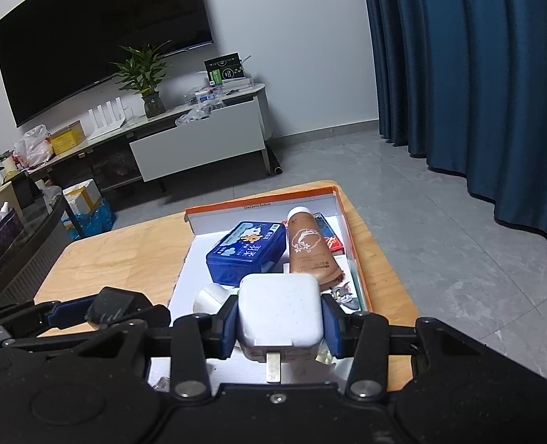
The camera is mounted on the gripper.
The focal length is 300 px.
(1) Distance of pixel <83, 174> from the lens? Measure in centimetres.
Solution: 136 cm.
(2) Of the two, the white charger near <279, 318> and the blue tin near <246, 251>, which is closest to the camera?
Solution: The white charger.
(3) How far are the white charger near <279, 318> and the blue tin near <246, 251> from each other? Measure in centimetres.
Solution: 18 cm.
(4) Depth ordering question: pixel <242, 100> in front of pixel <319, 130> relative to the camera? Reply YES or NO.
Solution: YES.
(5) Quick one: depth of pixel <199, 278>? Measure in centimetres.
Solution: 37 cm.
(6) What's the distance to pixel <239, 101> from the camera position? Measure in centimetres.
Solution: 130 cm.
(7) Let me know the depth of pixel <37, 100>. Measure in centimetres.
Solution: 133 cm.
